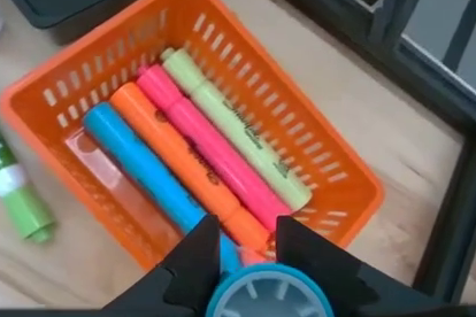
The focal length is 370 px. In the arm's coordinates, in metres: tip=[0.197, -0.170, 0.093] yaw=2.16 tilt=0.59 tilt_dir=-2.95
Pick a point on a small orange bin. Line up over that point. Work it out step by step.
Small orange bin: at (186, 174)
Spot straight below the gripper: (180, 229)
Gap right in the picture ≈ -0.001 m
Gap up in the picture ≈ 0.029 m
Picture right, in the arm's axes = (cos(yaw), sin(yaw)) = (cos(2.16), sin(2.16)) = (-0.556, 0.831)
Picture up, in the arm's axes = (-sin(yaw), cos(yaw)) = (-0.831, -0.556)
Move = gap right × picture right + gap up × picture up = -0.001 × (-0.556, 0.831) + 0.029 × (-0.831, -0.556) = (-0.024, -0.017) m
Goal = tip + move = (0.197, -0.170) + (-0.024, -0.017) = (0.173, -0.187) m
Distance to move = √((-0.024)² + (-0.017)²) = 0.029 m
Already lined up (within 0.02 m)? 0.029 ≥ 0.02, so no
